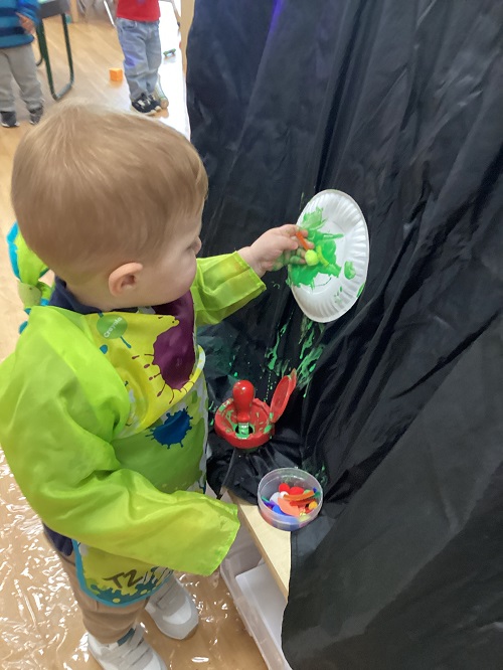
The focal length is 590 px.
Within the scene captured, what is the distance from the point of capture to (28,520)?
1137 millimetres

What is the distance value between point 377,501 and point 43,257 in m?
0.42

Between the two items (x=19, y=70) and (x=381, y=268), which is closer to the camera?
(x=381, y=268)

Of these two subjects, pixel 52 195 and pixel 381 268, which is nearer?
pixel 52 195

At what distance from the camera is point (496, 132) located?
51 centimetres

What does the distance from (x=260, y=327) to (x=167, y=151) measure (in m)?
0.48

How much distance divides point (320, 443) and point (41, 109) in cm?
236

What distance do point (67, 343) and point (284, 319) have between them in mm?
424

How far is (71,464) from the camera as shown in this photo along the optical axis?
0.58 m

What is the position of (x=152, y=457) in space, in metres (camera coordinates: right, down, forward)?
(-0.12, 0.15, 0.73)

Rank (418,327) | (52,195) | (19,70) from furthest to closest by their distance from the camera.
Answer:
(19,70) → (418,327) → (52,195)

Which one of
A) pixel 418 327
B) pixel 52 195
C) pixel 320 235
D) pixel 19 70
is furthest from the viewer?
pixel 19 70

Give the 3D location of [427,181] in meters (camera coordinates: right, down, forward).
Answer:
(0.18, -0.16, 0.60)

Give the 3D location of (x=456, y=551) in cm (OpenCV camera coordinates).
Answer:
(18, 19, 52)

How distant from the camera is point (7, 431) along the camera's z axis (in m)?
0.59

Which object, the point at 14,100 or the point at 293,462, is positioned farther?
the point at 14,100

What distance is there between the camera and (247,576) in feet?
3.15

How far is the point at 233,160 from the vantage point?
97 centimetres

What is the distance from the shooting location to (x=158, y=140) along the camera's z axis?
549mm

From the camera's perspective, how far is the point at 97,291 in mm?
601

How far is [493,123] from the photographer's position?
0.51m

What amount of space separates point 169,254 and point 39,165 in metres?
0.15

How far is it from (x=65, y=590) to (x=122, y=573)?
1.25ft
